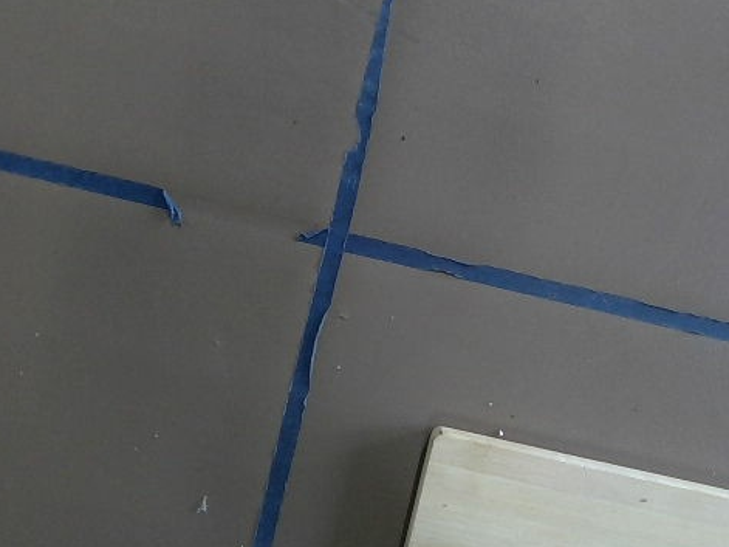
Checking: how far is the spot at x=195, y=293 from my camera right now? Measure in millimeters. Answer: 369
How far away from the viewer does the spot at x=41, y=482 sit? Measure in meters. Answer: 0.372
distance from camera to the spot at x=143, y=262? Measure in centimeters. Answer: 37.0
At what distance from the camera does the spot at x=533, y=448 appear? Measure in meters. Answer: 0.356
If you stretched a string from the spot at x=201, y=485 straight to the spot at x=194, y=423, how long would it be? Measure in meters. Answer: 0.032
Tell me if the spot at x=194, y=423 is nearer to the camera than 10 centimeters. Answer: nope
